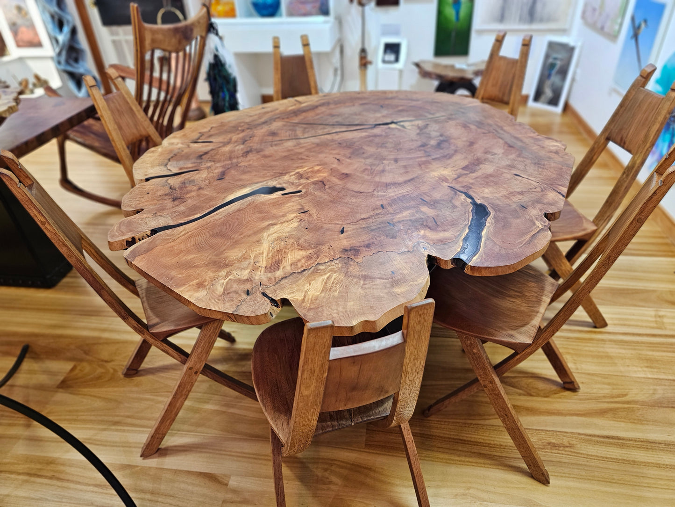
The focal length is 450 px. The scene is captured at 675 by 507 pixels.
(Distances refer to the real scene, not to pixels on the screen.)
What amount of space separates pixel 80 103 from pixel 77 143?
0.20 m

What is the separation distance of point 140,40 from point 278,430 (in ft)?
5.96

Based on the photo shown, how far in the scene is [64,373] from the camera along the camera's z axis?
1.79 m

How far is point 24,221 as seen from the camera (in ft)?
6.88

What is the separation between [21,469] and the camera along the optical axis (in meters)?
1.45

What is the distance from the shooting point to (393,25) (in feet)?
12.4

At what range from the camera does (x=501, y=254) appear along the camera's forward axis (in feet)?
3.42

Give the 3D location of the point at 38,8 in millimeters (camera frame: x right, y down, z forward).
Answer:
(-2510, -2057, 3805)

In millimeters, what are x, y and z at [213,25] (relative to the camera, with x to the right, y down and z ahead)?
(-732, -1338, 2668)

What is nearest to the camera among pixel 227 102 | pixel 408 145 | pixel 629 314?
pixel 408 145

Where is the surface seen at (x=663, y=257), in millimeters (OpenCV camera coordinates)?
(1595, 19, 2217)

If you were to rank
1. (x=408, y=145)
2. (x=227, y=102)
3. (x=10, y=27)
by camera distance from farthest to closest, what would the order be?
1. (x=10, y=27)
2. (x=227, y=102)
3. (x=408, y=145)

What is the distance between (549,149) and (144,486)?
66.5 inches

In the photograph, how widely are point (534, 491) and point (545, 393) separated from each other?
386mm

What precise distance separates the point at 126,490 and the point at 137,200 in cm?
87

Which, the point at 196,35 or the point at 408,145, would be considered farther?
the point at 196,35

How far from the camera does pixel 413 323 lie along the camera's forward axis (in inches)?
31.5

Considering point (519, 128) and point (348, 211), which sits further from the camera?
point (519, 128)

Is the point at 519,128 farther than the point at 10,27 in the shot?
No

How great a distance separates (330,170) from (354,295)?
0.62 m

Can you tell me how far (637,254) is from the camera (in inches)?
88.7

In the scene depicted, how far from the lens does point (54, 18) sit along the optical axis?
12.8 feet

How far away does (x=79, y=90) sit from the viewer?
4105 mm
